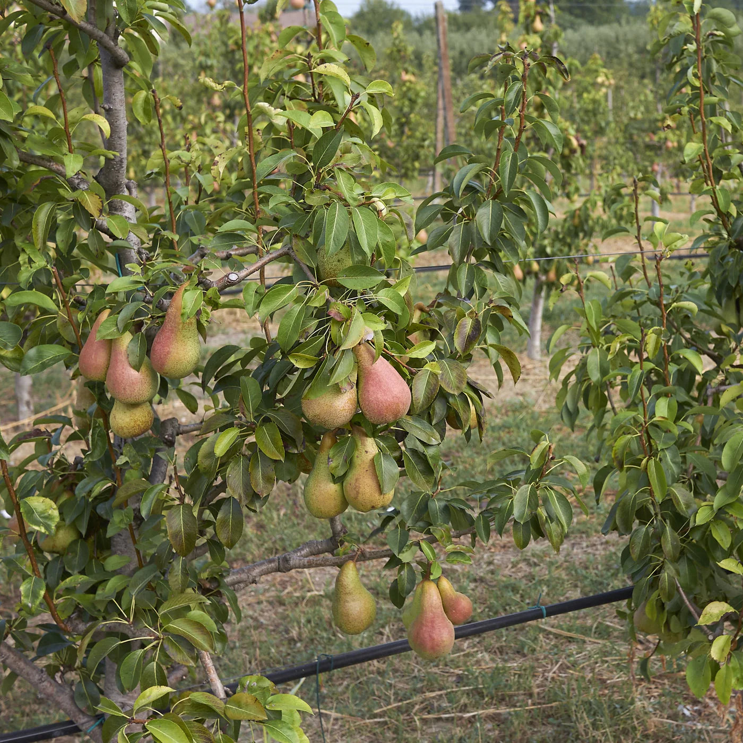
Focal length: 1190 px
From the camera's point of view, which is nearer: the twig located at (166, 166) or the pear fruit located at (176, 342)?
pear fruit

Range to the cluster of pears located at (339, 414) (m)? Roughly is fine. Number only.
1.33

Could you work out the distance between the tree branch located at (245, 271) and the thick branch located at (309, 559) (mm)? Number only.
462

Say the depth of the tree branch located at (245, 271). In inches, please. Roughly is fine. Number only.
54

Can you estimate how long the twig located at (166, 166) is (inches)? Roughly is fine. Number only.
9

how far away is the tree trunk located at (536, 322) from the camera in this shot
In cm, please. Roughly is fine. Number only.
496

